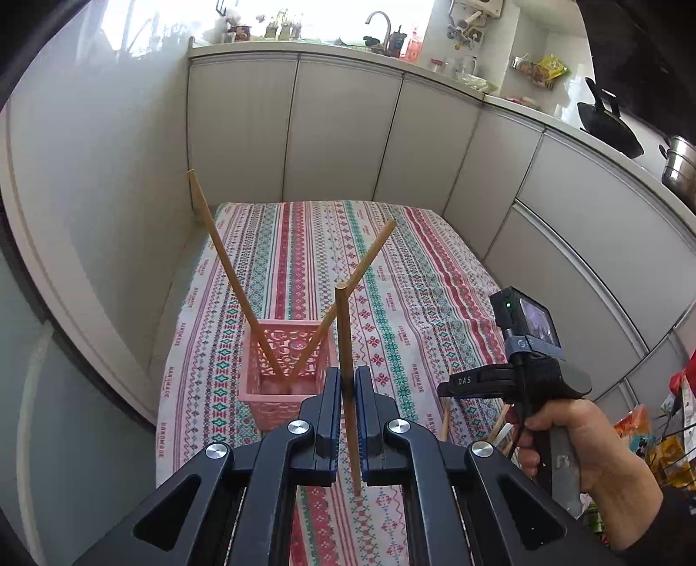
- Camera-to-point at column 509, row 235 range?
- 34.7 in.
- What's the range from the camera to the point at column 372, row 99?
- 31.4 in.
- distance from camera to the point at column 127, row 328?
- 18.2 in.
